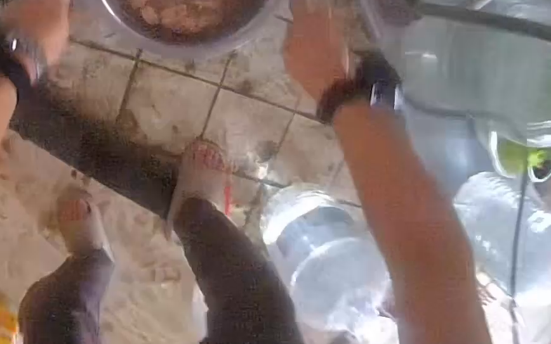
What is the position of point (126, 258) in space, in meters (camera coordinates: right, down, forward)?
(-0.390, 0.241, 0.977)

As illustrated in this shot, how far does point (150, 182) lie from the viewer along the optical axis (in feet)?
3.048

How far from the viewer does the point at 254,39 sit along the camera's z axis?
863 mm

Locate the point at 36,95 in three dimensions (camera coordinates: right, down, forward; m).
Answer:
(-0.533, -0.169, 0.746)

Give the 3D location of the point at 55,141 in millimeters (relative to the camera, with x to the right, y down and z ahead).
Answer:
(-513, -66, 806)

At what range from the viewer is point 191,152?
90.8 cm

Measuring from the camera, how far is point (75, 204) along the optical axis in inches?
33.31

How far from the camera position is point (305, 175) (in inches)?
44.56

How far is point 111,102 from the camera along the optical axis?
0.827m

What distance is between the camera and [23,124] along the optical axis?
2.484ft

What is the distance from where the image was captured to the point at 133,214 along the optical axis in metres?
0.935

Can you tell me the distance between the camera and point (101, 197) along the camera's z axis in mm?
891
